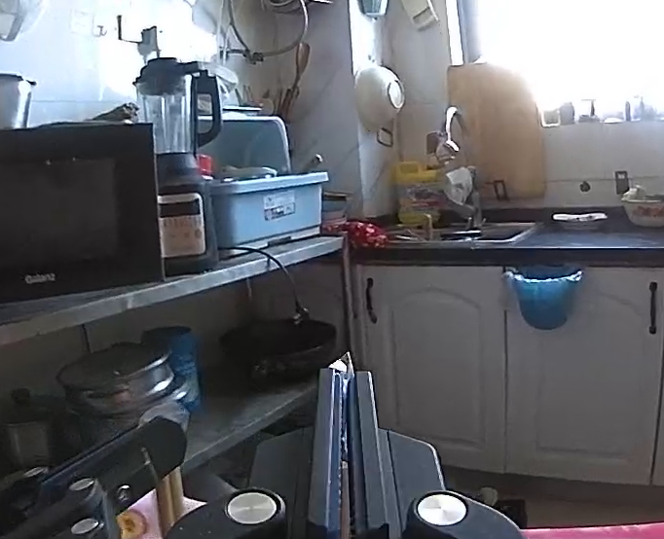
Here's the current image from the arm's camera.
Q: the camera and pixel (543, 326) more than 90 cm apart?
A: yes
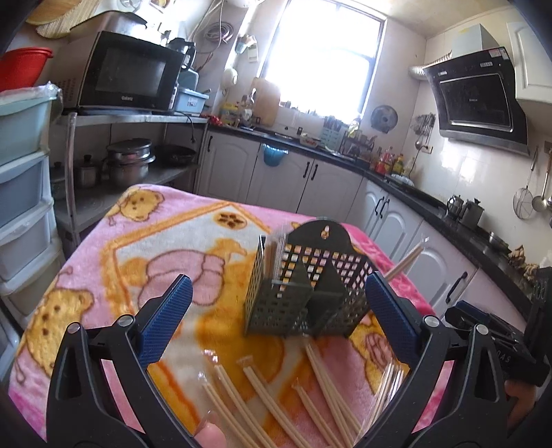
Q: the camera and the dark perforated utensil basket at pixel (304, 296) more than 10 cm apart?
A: yes
